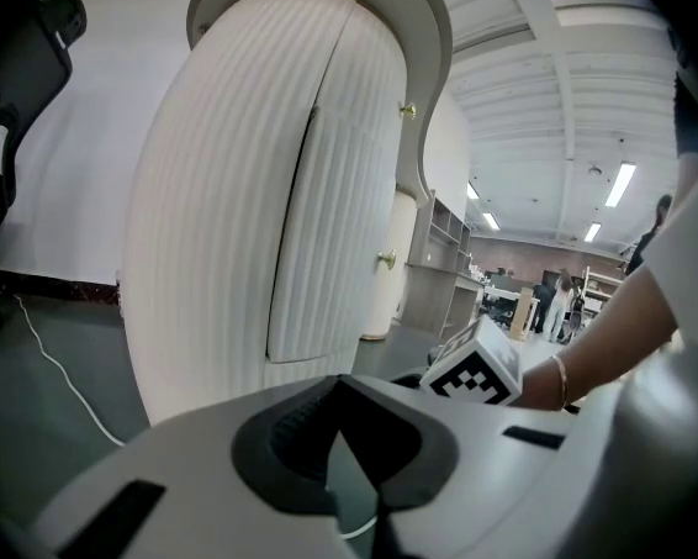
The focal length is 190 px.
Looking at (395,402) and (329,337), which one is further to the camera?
(329,337)

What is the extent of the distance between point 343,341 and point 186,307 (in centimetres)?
15.0

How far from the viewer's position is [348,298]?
18.3cm

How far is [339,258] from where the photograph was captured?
6.40 inches

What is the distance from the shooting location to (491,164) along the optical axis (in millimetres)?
2630

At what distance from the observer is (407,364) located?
67.4 cm

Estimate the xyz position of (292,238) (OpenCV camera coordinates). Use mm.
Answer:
(-41, -31, 133)

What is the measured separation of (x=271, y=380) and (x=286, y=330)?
5.3cm

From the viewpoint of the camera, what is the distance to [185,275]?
10.6 cm

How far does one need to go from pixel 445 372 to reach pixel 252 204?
20.0cm

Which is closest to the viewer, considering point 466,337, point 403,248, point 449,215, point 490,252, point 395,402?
point 395,402

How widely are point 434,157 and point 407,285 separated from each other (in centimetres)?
119.3

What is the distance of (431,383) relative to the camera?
0.143m

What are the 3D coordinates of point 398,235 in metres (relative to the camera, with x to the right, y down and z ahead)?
(0.227, -0.202, 0.825)

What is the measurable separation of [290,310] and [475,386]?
0.168 meters

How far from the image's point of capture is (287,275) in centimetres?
13.6

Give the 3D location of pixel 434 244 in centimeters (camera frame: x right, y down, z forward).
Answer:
(78.9, -32.1, 163.9)

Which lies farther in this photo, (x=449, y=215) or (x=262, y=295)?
(x=449, y=215)

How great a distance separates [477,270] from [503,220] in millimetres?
2392

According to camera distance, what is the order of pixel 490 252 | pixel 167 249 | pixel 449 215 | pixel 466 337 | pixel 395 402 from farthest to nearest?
pixel 490 252, pixel 449 215, pixel 466 337, pixel 167 249, pixel 395 402

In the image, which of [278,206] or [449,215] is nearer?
[278,206]

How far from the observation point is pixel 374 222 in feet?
0.621

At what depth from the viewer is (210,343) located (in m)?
0.118
